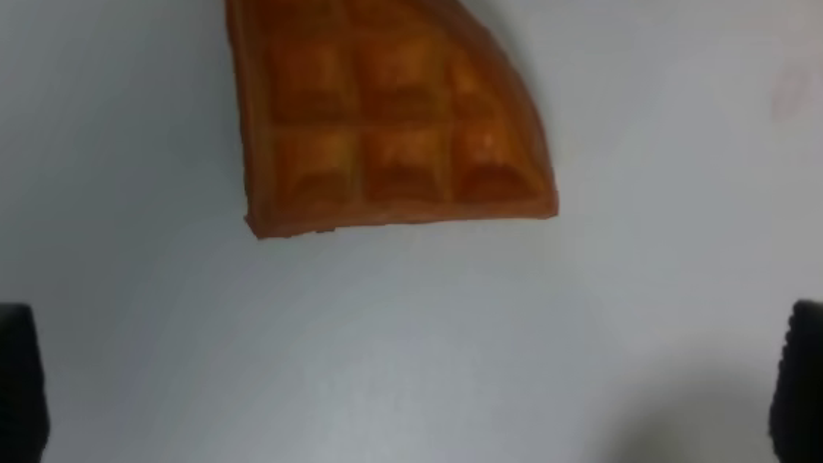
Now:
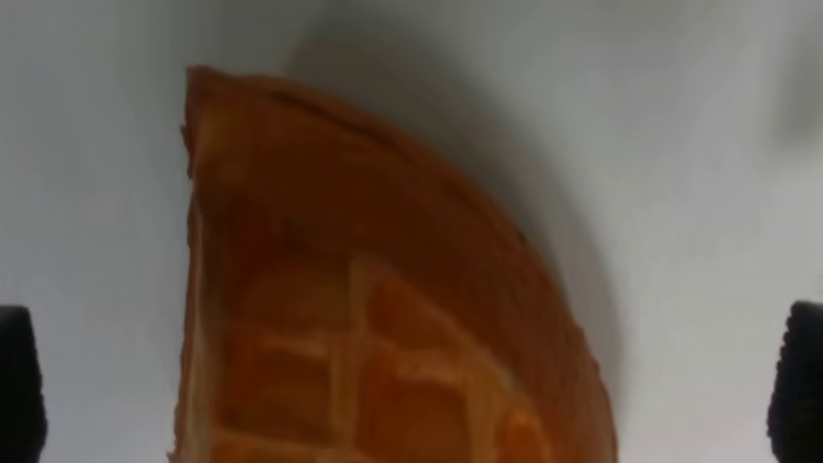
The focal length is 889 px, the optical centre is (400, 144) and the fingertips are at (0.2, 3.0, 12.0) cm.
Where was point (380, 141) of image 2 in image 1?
out of view
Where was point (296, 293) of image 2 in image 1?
[301, 10]
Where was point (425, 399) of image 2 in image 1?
[396, 65]
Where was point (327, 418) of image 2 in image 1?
[340, 101]
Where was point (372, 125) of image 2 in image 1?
out of view
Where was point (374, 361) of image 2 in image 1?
[359, 44]
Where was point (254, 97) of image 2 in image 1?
out of view
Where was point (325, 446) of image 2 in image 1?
[344, 122]
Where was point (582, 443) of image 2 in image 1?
[499, 76]
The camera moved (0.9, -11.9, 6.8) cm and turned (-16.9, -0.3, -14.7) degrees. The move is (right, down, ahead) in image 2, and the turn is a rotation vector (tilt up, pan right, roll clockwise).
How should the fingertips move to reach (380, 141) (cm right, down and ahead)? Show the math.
Match in image 1: out of view, so can't triangulate
Depth by eye ≈ 13.4 cm
Right of the camera = (x − centre x) × depth / focal length = (380 − 400) × 13.4 / 889 = -0.3 cm
Down from the camera = (y − centre y) × depth / focal length = (141 − 144) × 13.4 / 889 = 0.0 cm
From the fingertips = (right, down, depth) − fingertips = (-0.3, 0.0, 13.4) − (0.2, 3.0, 12.0) = (-0.5, -3.0, 1.4) cm
Between the fingers? no
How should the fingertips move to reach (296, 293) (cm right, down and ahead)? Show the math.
Match in image 1: (301, 10)
Lens distortion: small
Without the rotation = (301, 10) rotated by (16.9, 0.3, 14.7) degrees = (373, -300)
Parallax in y = -300 − 293 = -593 px
Pixels from centre = -300 − 144 = -444 px
Depth = (focal length × move down − pixels from centre × move ahead) / parallax = (889 × (-11.9) − (-444) × 6.8) / (-593) = (-10579.1 − (-3019.2)) / (-593) = -7559.9 / (-593) = 12.7 cm
Right of the camera = (x − centre x) × depth / focal length = (296 − 400) × 12.7 / 889 = -1.5 cm
Down from the camera = (y − centre y) × depth / focal length = (293 − 144) × 12.7 / 889 = 2.1 cm
From the fingertips = (right, down, depth) − fingertips = (-1.5, 2.1, 12.7) − (0.2, 3.0, 12.0) = (-1.7, -0.9, 0.7) cm
Between the fingers? maybe
